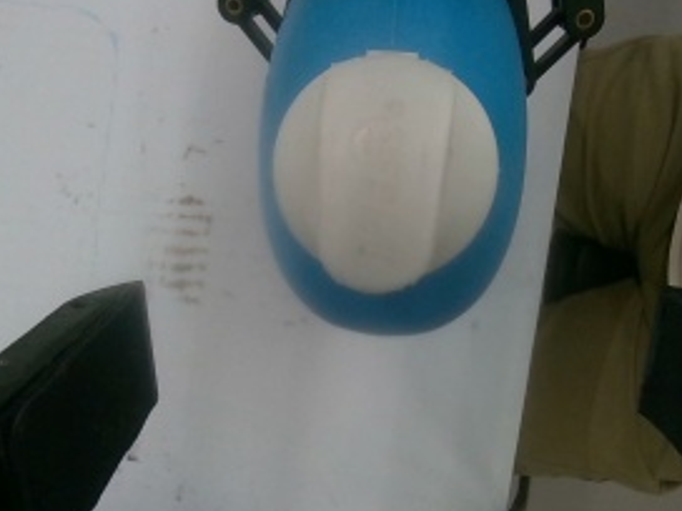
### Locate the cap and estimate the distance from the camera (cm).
(387, 174), 7.5 cm

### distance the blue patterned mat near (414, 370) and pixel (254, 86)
This photo doesn't show any blue patterned mat.

